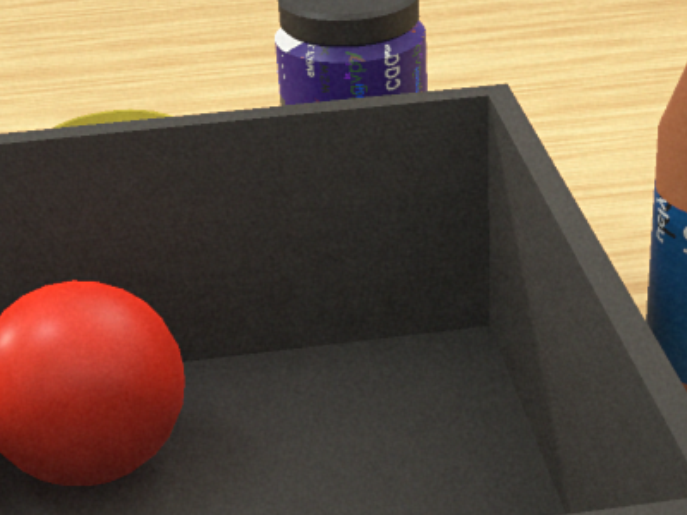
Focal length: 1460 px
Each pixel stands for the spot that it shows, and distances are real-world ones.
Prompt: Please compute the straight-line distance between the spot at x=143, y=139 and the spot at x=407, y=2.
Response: 13.0 centimeters

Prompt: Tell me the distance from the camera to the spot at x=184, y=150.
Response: 62.5 centimeters

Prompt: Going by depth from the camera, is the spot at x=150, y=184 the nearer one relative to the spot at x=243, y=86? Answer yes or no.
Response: yes

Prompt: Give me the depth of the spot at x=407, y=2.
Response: 64.4 centimeters

